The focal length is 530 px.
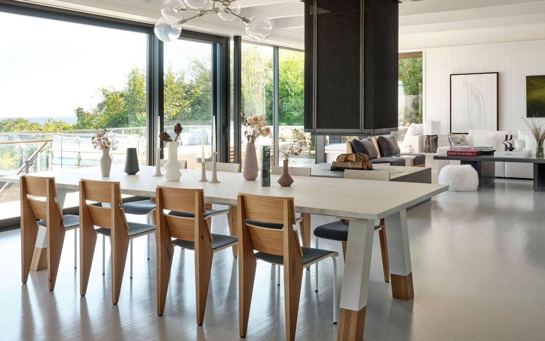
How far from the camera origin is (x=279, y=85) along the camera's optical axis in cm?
1016

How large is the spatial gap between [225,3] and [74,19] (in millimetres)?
3444

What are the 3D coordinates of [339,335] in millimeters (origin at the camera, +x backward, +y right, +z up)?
(-2895, 365, -902)

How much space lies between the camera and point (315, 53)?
6.29 meters

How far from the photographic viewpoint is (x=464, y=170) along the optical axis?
8.62 metres

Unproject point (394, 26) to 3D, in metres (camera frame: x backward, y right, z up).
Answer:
(-6.44, 1.49, 1.76)

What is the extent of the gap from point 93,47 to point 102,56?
6.6 inches

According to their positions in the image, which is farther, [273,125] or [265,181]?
[273,125]

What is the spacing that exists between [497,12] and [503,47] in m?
4.00

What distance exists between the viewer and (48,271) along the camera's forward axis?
379 cm

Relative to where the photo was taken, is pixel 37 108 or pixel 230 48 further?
pixel 230 48

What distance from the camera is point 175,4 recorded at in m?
3.57

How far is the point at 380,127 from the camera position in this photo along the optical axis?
6.11 m

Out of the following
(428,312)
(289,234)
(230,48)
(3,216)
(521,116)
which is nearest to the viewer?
(289,234)

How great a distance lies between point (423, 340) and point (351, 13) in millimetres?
4097

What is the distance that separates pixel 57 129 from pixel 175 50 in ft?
7.36

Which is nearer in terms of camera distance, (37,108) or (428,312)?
(428,312)

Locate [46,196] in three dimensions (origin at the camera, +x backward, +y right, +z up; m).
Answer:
(-3.78, -1.62, -0.18)

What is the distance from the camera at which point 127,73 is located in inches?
283

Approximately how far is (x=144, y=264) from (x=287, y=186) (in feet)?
4.93

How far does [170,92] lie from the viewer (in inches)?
307

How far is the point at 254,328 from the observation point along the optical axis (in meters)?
3.12

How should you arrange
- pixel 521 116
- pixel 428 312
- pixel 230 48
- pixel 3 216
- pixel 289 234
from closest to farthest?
pixel 289 234 → pixel 428 312 → pixel 3 216 → pixel 230 48 → pixel 521 116
